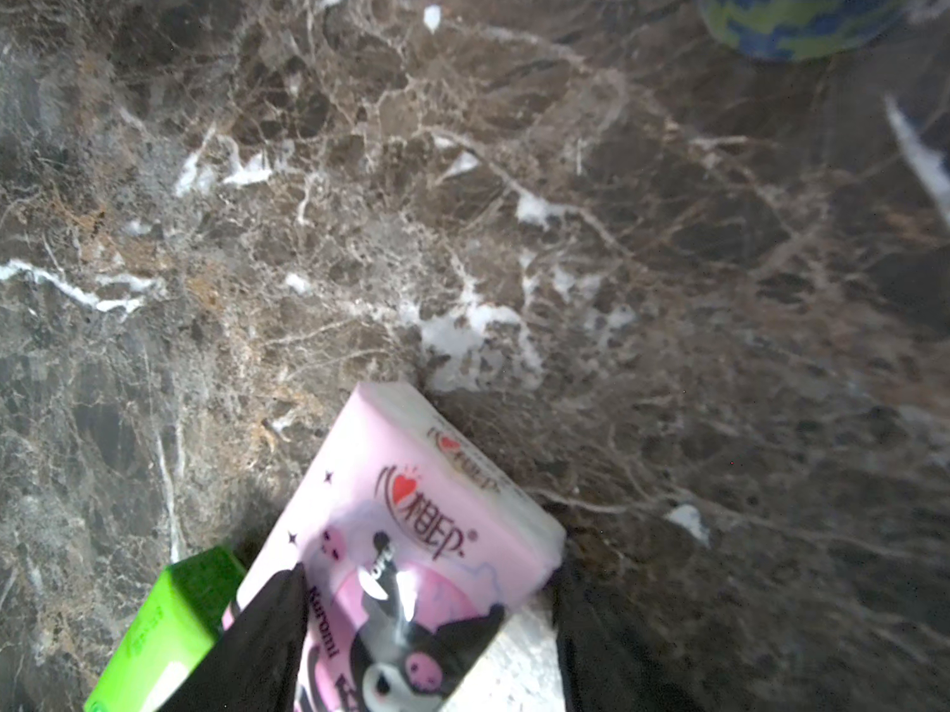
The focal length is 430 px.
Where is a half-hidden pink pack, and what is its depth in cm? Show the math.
Pixel: (425, 544)
Endpoints: (293, 497), (480, 655)
Apparent size = √((480 − 293)² + (655 − 497)²) = 245 px
True size ≈ 4.9 cm
Distance from the camera = focal length × true size / apparent size = 430 × 4.9 / 245 = 8.6 cm
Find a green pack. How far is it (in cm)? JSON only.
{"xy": [171, 637], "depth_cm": 10.9}
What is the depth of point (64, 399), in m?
0.176
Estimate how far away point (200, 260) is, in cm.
15.0
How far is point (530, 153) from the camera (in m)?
0.108
